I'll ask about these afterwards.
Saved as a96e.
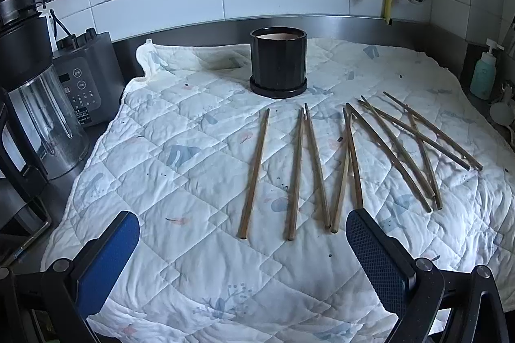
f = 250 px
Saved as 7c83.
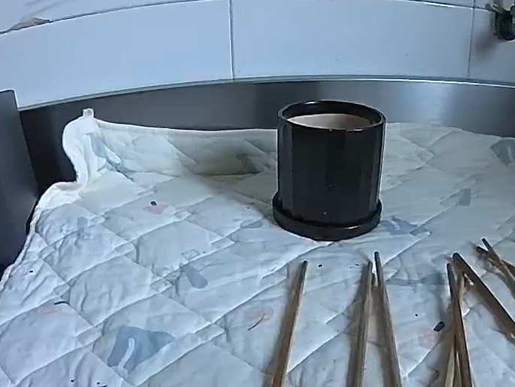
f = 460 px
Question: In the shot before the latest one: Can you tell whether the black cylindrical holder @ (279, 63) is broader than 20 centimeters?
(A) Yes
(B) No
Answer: (B)

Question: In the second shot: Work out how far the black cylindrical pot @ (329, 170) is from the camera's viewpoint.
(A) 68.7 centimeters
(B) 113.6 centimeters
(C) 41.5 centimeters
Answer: (C)

